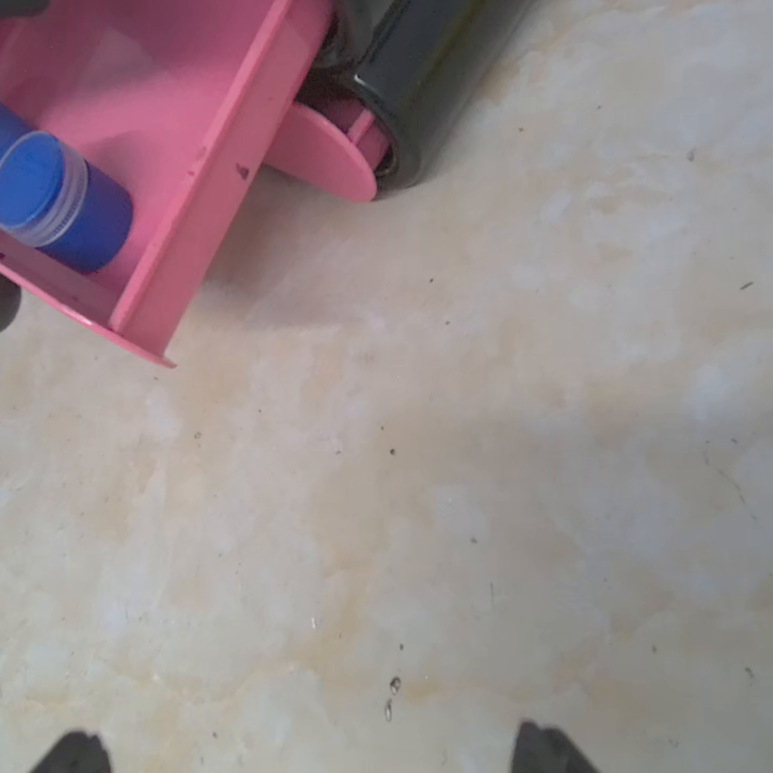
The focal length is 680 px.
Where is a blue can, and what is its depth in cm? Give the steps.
Location: (59, 203)
Edge pixels: (32, 246), (89, 163)
Apparent span = sqrt((89 - 32)^2 + (246 - 163)^2) = 101 px
Real span: about 3.0 cm
Distance = focal length * real span / apparent span = 680 * 3.0 / 101 = 20.2 cm
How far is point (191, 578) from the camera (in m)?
0.242
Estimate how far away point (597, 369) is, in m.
0.216
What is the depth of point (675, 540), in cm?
19.0
